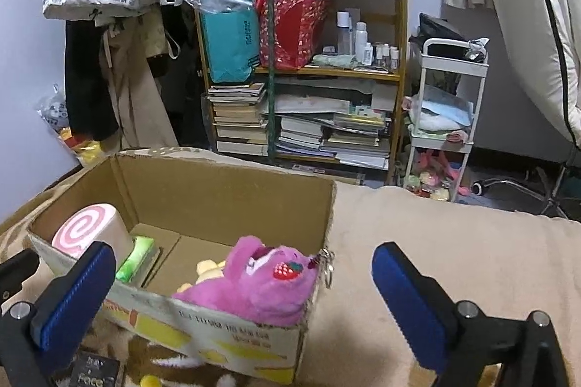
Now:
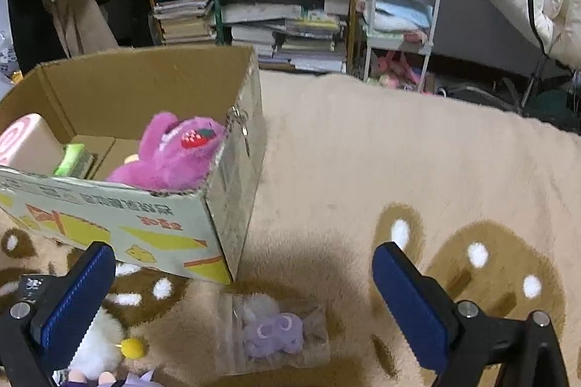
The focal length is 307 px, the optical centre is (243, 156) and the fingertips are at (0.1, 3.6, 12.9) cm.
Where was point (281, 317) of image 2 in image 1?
out of view
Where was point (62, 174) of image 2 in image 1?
[131, 267]
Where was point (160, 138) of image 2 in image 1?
[247, 261]
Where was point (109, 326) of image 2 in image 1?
out of view
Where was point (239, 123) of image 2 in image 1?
[327, 262]
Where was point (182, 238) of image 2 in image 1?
[266, 352]
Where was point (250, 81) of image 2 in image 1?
[335, 217]
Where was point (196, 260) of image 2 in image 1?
[267, 366]
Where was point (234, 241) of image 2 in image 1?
[302, 351]
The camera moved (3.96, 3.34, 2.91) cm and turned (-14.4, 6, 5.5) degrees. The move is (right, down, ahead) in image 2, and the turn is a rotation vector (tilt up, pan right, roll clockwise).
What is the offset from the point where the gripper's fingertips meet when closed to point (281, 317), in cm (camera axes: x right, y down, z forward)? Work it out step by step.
Same point in image 1: out of view, so can't triangulate
Depth: about 18.7 cm
Right of the camera: about 2.6 cm
Down from the camera: about 10.9 cm
Offset = (right, down, depth) - fingertips = (2.6, 10.9, 18.7) - (0.1, 3.6, 12.9) = (2.5, 7.3, 5.8) cm
If I closed now, would that point be between the fingertips? no
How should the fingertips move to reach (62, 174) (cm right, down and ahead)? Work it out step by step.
Same point in image 1: (131, 267)
Lens distortion: too large to triangulate
Depth: about 25.8 cm
Right of the camera: about -17.5 cm
Down from the camera: about 1.7 cm
Offset = (right, down, depth) - fingertips = (-17.5, 1.7, 25.8) - (0.1, 3.6, 12.9) = (-17.6, -1.9, 12.9) cm
If I closed now, would that point be between the fingertips? no
